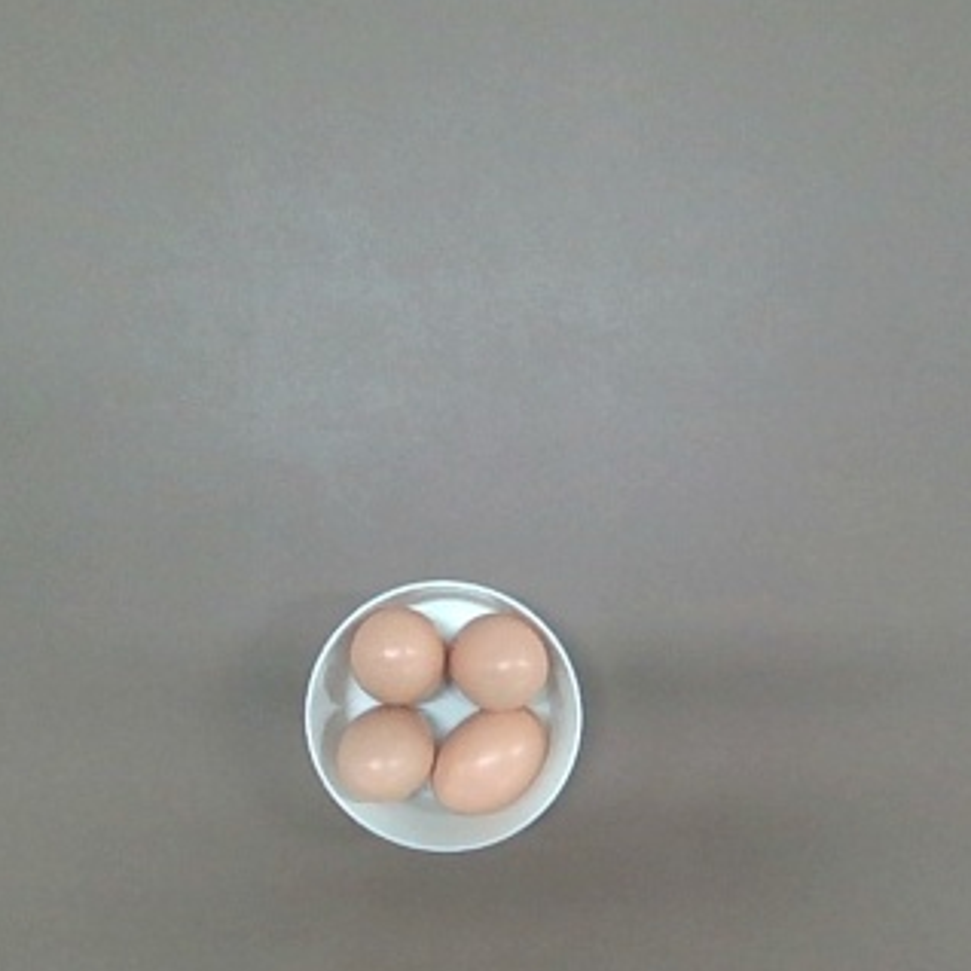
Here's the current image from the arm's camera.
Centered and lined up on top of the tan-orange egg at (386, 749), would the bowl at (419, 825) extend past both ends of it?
yes
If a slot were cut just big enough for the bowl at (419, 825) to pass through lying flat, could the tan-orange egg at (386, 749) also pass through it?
yes
